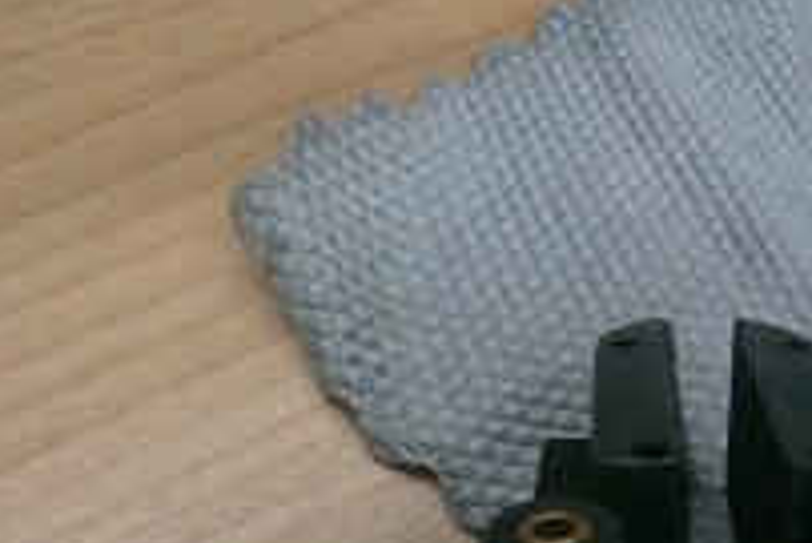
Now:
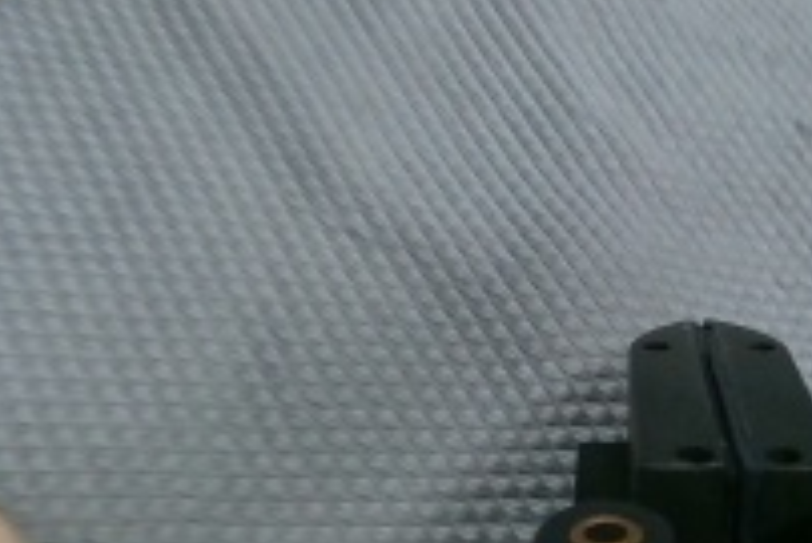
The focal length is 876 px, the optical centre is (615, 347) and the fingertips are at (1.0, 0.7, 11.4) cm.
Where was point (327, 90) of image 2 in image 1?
[765, 178]
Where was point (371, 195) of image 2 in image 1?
out of view
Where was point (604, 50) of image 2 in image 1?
out of view
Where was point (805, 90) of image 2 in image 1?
out of view
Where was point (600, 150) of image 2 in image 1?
out of view
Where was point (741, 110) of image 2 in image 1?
out of view
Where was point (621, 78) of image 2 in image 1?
out of view
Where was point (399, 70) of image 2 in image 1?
out of view
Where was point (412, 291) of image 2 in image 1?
out of view
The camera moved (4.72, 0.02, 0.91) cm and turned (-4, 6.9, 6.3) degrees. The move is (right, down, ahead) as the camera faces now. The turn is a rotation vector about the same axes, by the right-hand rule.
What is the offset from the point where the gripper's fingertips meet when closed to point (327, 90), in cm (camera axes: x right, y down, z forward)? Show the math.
Same point in image 1: (765, 178)
Lens distortion: small
Without the rotation = (765, 178) rotated by (4, -6.9, -6.3) degrees = (637, 106)
Disparity in x = 637 - 327 = 310 px
Pixels from centre = 637 - 615 = 22 px
Depth = (focal length · move right - pixels from centre · move ahead) / disparity = (876 · 4.72 - 22 · 0.91) / 310 = (4134.72 - 20.02) / 310 = 4114.7 / 310 = 13.3 cm
Right of the camera = (x - centre x) · depth / focal length = (327 - 615) · 13.3 / 876 = -4.4 cm
Down from the camera = (y - centre y) · depth / focal length = (90 - 347) · 13.3 / 876 = -3.9 cm
Offset = (right, down, depth) - fingertips = (-4.4, -3.9, 13.3) - (1.0, 0.7, 11.4) = (-5.4, -4.6, 1.9) cm
Is that point where the fingertips would close? no
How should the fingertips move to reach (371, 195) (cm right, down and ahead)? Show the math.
Same point in image 1: out of view, so can't triangulate
Estimated depth ≈ 12.5 cm
Right of the camera = (x - centre x) · depth / focal length = (371 - 615) · 12.5 / 876 = -3.5 cm
Down from the camera = (y - centre y) · depth / focal length = (195 - 347) · 12.5 / 876 = -2.2 cm
Offset = (right, down, depth) - fingertips = (-3.5, -2.2, 12.5) - (1.0, 0.7, 11.4) = (-4.5, -2.9, 1.1) cm
Is that point where the fingertips would close? no
